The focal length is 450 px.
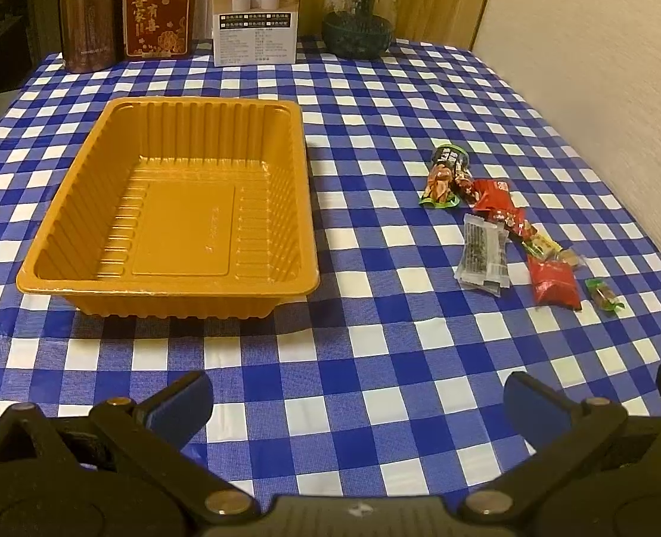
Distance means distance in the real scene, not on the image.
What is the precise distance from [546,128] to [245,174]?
1.606 feet

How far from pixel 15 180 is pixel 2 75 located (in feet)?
1.827

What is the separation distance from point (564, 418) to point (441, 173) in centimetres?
40.7

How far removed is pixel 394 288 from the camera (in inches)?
14.98

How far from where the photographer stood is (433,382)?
320mm

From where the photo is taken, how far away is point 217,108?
0.452 m

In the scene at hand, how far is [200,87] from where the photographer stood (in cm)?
59.7

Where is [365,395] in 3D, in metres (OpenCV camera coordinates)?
(0.024, 0.091, 0.308)

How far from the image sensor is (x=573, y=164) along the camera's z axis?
0.575 meters

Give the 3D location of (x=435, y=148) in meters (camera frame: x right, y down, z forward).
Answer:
(0.129, -0.149, 0.526)

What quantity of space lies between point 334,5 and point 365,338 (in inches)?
23.39

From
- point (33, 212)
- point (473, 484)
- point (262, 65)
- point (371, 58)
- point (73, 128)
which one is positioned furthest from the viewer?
point (371, 58)

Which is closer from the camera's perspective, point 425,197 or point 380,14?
point 425,197

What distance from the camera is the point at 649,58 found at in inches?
16.96

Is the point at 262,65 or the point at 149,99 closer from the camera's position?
the point at 149,99

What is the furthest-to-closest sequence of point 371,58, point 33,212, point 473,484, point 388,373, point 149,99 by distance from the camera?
1. point 371,58
2. point 149,99
3. point 33,212
4. point 388,373
5. point 473,484

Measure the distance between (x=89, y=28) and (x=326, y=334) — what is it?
623 mm

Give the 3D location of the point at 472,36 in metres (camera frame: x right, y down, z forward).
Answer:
(0.300, -0.505, 0.833)

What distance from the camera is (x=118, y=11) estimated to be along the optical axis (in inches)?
22.89

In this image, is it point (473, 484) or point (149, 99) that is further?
point (149, 99)

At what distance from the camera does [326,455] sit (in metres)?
0.275

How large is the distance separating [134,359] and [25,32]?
0.827m

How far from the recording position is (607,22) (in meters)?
0.487
